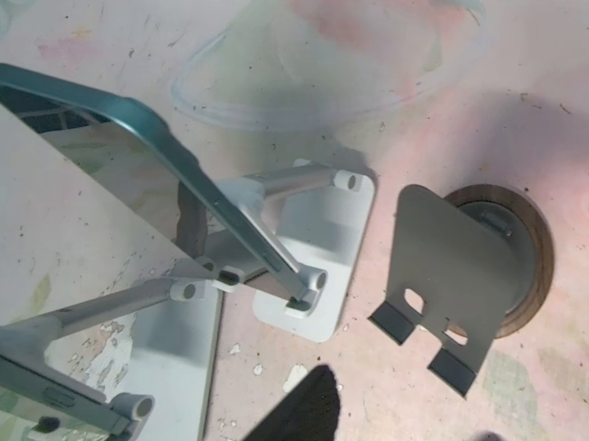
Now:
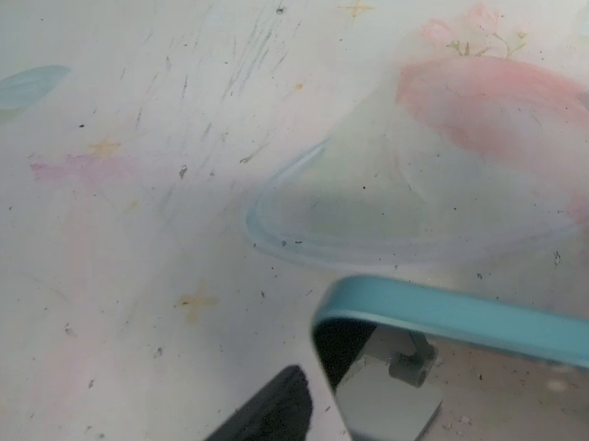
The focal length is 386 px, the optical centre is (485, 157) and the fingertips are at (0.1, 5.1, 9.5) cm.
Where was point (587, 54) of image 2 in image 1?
out of view
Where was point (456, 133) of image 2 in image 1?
[322, 24]
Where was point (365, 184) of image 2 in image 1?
[251, 65]
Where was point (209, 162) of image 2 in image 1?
[147, 46]
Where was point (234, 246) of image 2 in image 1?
[162, 108]
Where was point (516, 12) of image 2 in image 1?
out of view
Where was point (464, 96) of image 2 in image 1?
out of view
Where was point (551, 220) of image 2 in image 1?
[382, 97]
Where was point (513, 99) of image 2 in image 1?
out of view
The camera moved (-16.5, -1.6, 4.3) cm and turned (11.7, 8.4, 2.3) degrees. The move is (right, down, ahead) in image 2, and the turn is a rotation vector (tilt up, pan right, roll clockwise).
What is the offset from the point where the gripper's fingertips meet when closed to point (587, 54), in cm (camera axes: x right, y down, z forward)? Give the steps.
Match in image 1: out of view, so can't triangulate
Depth ≈ 29.0 cm
Right of the camera ≈ 7.7 cm
Down from the camera ≈ -7.2 cm
From the fingertips = (right, down, depth) - fingertips = (7.7, -7.2, 29.0) - (0.1, 5.1, 9.5) = (7.6, -12.3, 19.5) cm
Between the fingers? no
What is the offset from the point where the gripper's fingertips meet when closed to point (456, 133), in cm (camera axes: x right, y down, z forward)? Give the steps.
Match in image 1: (322, 24)
Lens distortion: small
Corrected for the turn = (322, 24) rotated by (-11.7, -8.4, -2.3) degrees = (256, 109)
Disparity in x = 256 - 456 = -200 px
Pixels from centre = 256 - 485 = -229 px
Depth = (focal length × move right - pixels from centre × move ahead) / disparity = (386 × (-16.5) - (-229) × 4.3) / (-200) = (-6369 - (-984.7)) / (-200) = -5384.3 / (-200) = 26.9 cm
Right of the camera = (x - centre x) × depth / focal length = (456 - 485) × 26.9 / 386 = -2.0 cm
Down from the camera = (y - centre y) × depth / focal length = (133 - 157) × 26.9 / 386 = -1.7 cm
From the fingertips = (right, down, depth) - fingertips = (-2.0, -1.7, 26.9) - (0.1, 5.1, 9.5) = (-2.1, -6.8, 17.4) cm
Between the fingers? no
